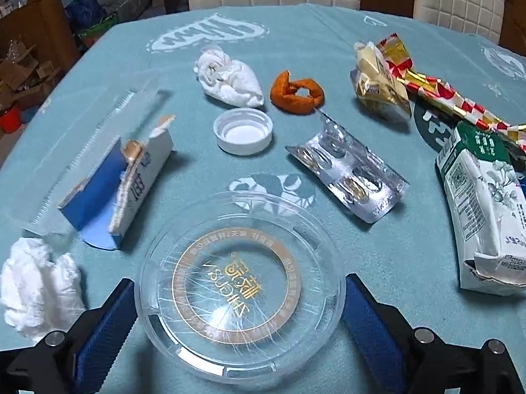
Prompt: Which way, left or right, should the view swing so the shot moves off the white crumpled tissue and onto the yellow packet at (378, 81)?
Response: right

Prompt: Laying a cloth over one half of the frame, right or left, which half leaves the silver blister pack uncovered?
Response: left

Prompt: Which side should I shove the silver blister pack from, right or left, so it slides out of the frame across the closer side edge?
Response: left

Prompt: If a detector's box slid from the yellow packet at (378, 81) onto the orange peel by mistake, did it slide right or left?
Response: left

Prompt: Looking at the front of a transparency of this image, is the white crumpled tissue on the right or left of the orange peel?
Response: left

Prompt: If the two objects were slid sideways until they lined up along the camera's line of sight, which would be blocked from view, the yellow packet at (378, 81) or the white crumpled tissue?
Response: the yellow packet

